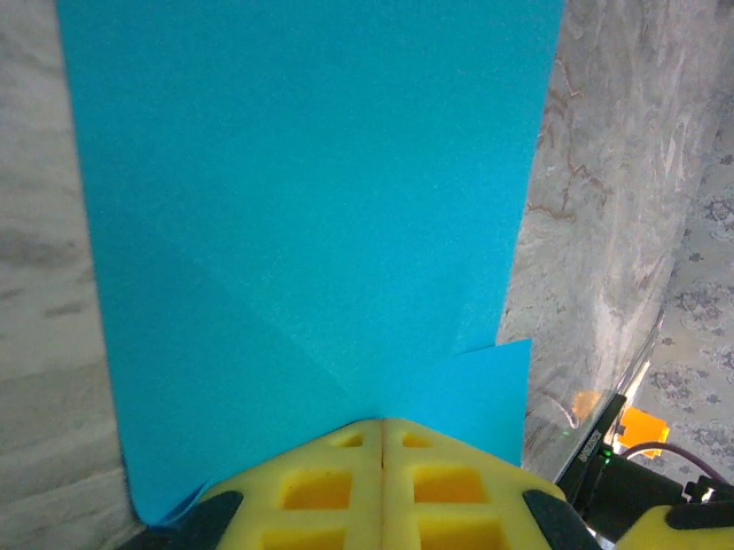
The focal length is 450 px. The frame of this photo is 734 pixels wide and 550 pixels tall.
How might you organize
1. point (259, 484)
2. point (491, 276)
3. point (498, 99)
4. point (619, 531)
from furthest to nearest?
point (619, 531) → point (491, 276) → point (498, 99) → point (259, 484)

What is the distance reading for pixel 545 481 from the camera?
6.6 cm

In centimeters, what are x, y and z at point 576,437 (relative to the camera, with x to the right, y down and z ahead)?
(14.2, 11.3, 31.2)

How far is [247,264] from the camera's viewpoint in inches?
2.33

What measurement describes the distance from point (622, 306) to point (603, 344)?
1.23 inches

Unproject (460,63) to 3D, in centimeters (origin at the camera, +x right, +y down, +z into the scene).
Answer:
(1.6, -3.9, 8.3)

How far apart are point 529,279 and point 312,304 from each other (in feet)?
0.308

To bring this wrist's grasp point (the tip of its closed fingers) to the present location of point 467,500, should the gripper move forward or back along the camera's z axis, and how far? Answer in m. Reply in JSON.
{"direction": "back", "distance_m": 0.021}

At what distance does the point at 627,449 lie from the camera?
1.489 ft

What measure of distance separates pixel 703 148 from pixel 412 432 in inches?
17.90

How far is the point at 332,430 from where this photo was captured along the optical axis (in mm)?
83

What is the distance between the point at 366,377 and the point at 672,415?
0.680 m

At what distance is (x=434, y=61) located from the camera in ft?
0.252

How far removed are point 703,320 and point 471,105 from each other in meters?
0.615

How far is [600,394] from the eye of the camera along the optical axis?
340 millimetres

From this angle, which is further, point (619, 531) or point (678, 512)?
point (619, 531)

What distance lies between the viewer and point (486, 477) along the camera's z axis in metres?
0.067

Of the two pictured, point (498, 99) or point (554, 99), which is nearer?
point (498, 99)

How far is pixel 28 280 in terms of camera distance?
0.133 ft

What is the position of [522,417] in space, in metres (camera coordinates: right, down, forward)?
(0.050, 0.047, 0.149)

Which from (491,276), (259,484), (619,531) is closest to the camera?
(259,484)

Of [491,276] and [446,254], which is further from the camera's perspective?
[491,276]

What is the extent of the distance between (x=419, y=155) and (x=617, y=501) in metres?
0.350

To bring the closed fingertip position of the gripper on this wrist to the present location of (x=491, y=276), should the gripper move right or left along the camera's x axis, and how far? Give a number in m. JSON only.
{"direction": "right", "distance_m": 0.030}

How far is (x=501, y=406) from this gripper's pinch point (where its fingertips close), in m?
0.057

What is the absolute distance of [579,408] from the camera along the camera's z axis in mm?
289

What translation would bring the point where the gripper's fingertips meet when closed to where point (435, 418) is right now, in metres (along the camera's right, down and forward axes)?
(0.014, 0.000, 0.018)
